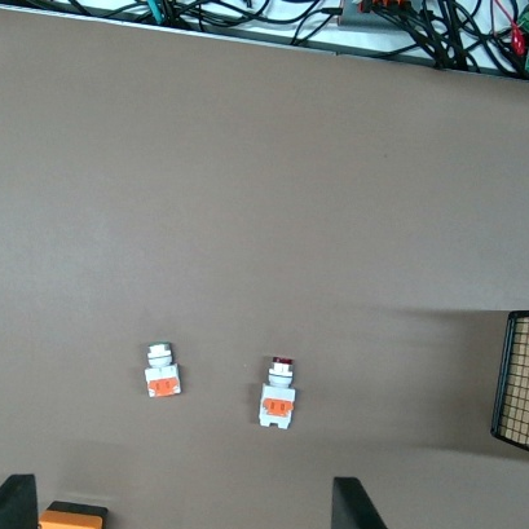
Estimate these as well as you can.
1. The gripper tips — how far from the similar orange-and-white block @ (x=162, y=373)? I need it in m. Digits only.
0.430
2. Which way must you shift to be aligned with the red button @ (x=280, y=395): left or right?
right
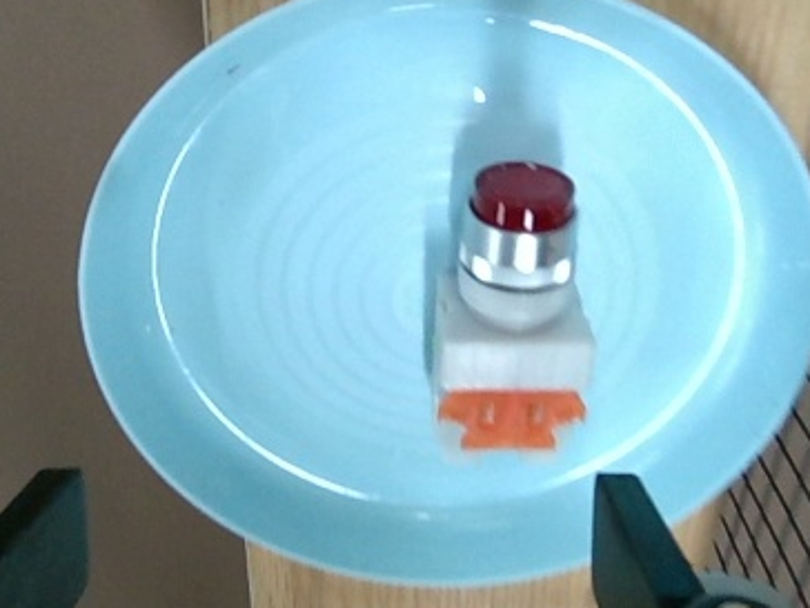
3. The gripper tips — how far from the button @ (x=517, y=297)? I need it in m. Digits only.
0.067
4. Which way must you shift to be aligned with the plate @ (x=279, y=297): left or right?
left
